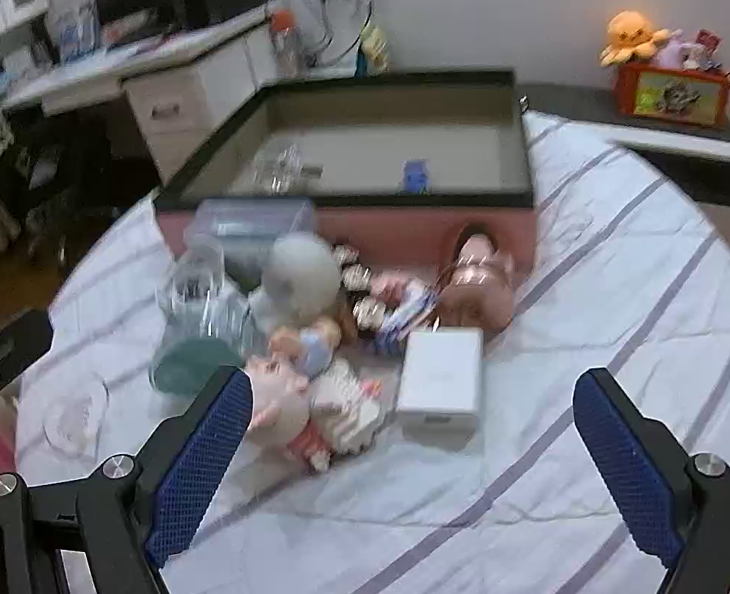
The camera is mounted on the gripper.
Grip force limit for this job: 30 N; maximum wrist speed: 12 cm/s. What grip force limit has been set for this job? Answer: The grip force limit is 30 N.
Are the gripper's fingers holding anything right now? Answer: No, the gripper is open and there is nothing held between its fingers.
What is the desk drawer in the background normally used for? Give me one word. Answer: Storage
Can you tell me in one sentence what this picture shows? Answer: A robot gripper reaches over a striped white cloth holding dolls, clear containers and a small white box, with a large open box behind them and a desk in the background.
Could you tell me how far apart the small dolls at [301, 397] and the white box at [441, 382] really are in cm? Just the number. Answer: 6.7
